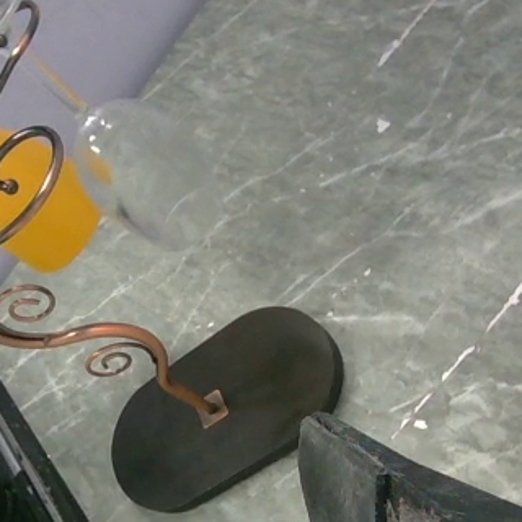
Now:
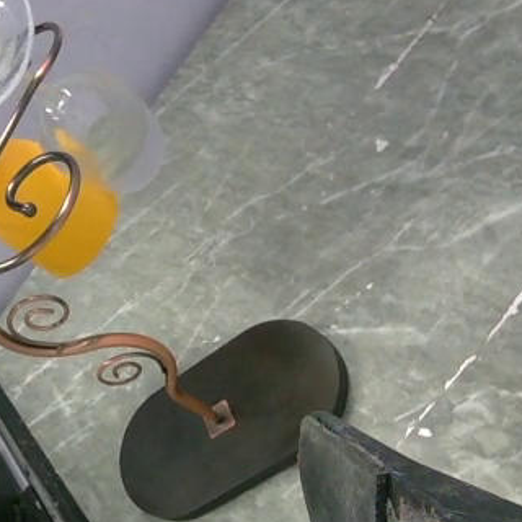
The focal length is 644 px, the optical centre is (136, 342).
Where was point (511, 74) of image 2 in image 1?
[519, 52]
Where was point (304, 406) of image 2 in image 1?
[298, 397]
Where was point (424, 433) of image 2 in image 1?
[420, 425]
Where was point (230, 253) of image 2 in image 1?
[226, 236]
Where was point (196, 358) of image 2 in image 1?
[190, 344]
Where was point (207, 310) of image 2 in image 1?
[202, 295]
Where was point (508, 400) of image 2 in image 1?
[506, 393]
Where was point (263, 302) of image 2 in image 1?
[258, 287]
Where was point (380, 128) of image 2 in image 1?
[382, 107]
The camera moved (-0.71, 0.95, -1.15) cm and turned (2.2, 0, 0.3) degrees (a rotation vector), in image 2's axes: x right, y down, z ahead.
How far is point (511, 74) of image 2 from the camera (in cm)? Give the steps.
Match in image 1: (519, 52)
Lens distortion: too large to triangulate
Estimated depth ~ 50.2 cm
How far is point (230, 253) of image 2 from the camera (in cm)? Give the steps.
Match in image 1: (226, 236)
Lens distortion: small
Corrected for the turn = (226, 236) rotated by (-2.2, 0, -0.3) degrees = (225, 261)
Shift in y = 261 - 253 = 8 px, too small to triangulate
Estimated depth ~ 61.9 cm
